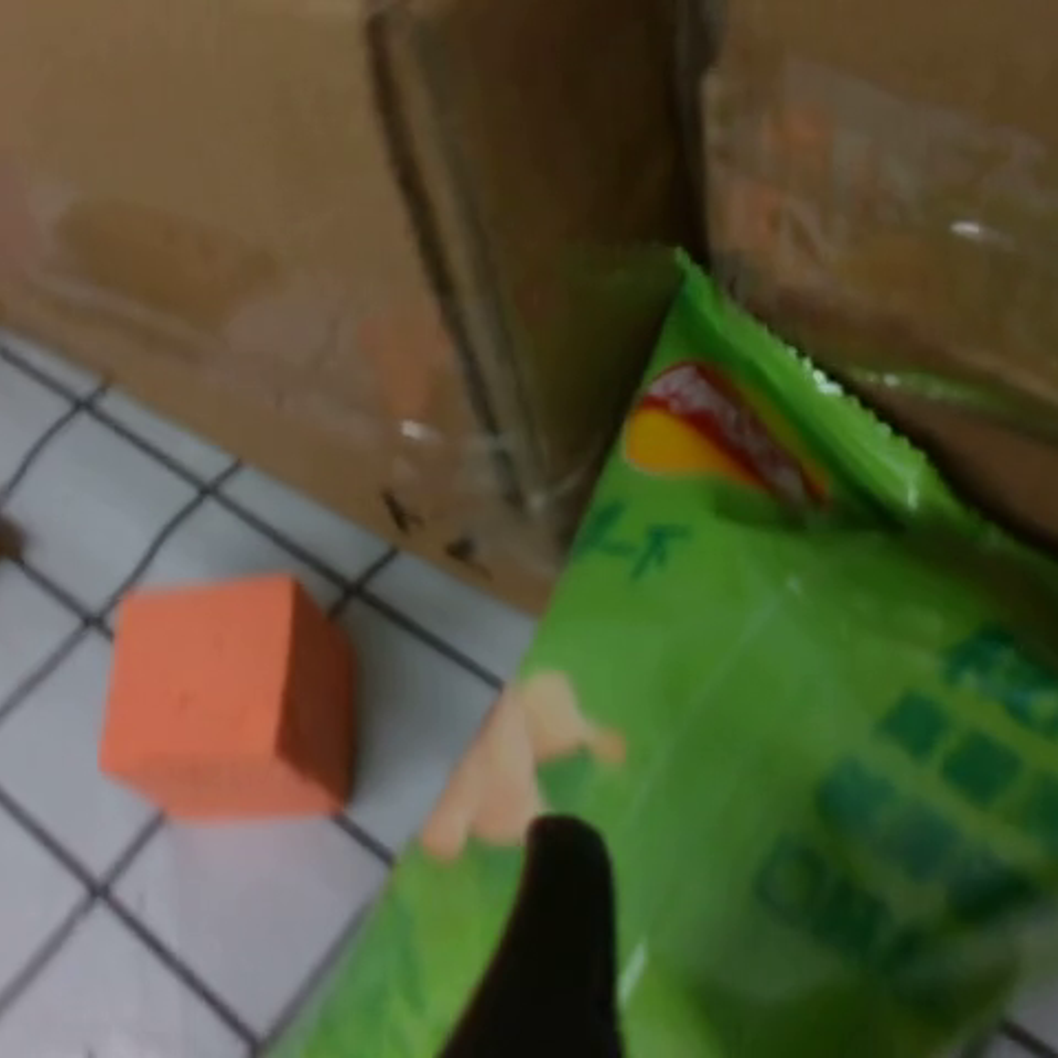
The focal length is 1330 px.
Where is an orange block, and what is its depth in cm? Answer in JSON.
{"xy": [228, 699], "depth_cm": 24.2}
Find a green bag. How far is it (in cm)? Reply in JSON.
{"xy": [801, 726], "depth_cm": 16.7}
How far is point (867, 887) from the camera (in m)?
0.160
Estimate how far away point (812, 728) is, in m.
0.167
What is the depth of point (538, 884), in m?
0.099
